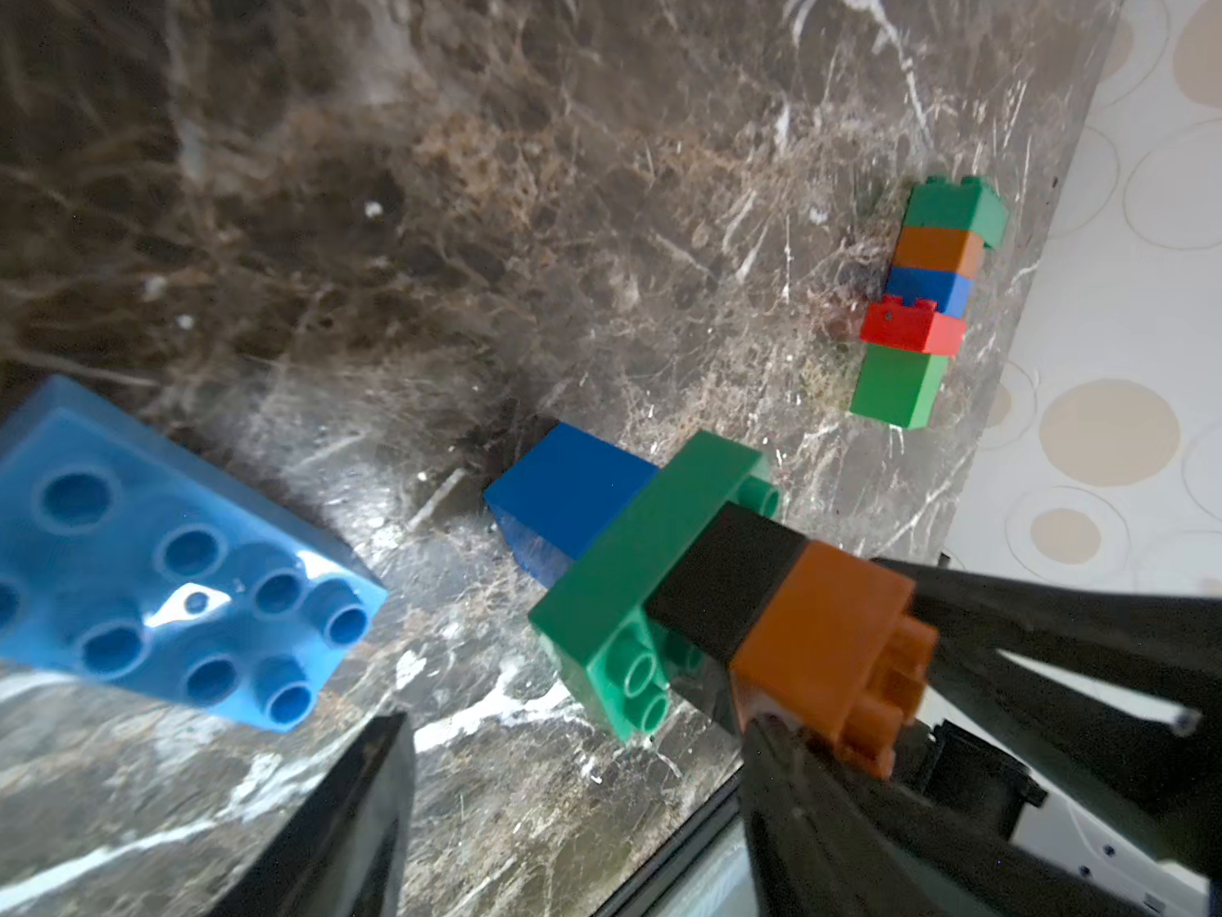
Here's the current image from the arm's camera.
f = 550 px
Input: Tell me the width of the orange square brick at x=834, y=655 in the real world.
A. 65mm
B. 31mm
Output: B. 31mm
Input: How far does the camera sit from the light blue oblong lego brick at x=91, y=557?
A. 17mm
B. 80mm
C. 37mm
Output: B. 80mm
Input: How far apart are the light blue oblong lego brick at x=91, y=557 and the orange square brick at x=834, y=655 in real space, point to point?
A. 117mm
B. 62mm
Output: A. 117mm
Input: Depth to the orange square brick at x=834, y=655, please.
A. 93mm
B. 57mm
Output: A. 93mm
